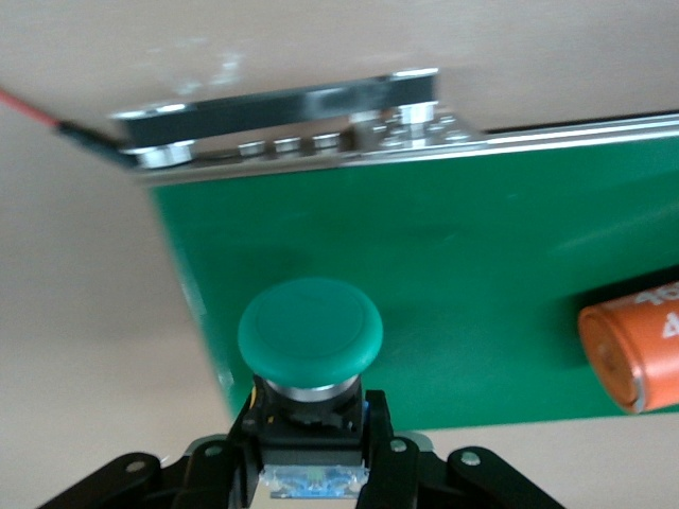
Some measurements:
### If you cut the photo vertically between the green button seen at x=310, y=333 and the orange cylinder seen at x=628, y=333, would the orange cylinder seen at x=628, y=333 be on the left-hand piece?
no

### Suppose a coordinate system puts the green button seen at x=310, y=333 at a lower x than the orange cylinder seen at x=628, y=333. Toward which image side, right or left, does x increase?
right

